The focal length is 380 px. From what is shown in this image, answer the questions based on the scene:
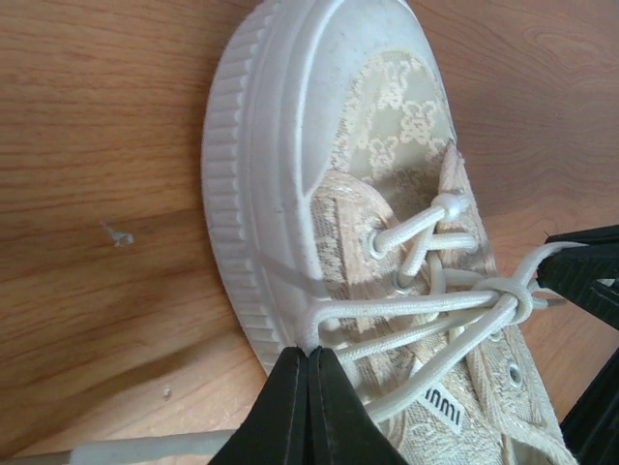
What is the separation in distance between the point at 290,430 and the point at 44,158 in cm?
9.7

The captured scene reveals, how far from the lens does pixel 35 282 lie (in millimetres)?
100

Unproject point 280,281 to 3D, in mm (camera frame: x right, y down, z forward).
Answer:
(-7, 13, 109)

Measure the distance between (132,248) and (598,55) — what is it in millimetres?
542

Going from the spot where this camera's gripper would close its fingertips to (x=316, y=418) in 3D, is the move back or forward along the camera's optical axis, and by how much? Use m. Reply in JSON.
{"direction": "back", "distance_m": 0.029}

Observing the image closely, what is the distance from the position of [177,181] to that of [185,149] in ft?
0.038

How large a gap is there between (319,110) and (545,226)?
0.284m

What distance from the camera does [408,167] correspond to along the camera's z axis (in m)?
0.144

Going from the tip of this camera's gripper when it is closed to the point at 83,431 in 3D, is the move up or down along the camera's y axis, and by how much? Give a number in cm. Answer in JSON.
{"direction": "down", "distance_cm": 2.1}

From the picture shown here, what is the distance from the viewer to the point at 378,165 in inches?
5.35

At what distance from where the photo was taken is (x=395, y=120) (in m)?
0.133

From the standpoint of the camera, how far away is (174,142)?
0.126 metres

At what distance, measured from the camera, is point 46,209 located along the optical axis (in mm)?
103

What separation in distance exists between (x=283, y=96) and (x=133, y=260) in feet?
0.218

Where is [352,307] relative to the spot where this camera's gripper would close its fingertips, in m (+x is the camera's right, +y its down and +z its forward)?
(0.011, -0.016, 0.002)

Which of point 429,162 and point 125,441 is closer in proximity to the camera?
point 125,441

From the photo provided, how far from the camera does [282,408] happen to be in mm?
66

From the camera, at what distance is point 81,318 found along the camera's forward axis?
10.6 centimetres

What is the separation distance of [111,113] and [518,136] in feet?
0.936

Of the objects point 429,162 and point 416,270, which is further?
point 429,162

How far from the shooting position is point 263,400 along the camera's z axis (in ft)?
0.223

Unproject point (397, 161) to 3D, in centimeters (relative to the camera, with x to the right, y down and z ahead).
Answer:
(3.4, -2.7, 14.1)

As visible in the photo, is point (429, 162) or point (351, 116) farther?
point (429, 162)

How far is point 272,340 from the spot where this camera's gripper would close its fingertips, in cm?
2.9

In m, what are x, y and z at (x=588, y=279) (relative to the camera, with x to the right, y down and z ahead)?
(0.101, 0.016, 0.134)
